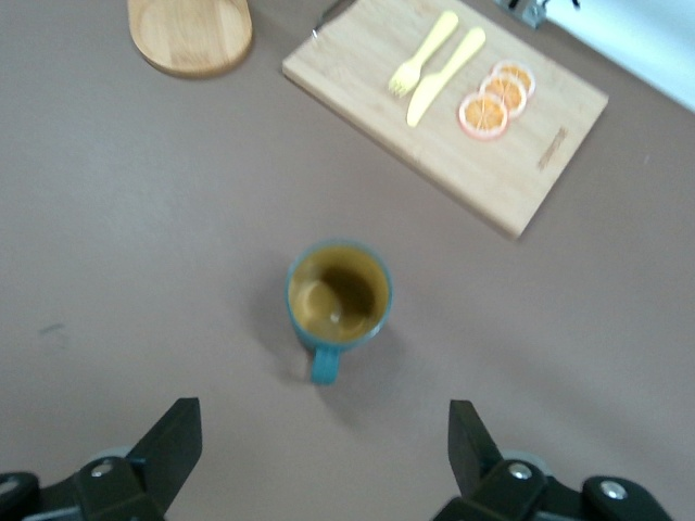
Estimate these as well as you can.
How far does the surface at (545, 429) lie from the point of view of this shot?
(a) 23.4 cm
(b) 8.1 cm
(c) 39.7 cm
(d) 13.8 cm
c
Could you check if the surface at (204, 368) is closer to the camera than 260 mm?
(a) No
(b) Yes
a
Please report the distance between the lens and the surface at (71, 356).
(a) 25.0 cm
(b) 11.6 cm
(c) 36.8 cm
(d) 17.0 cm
c
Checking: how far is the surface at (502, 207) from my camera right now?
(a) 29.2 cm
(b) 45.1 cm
b
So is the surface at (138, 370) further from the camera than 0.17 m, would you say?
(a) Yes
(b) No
a
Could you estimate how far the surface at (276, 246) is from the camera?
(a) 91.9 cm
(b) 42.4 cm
b
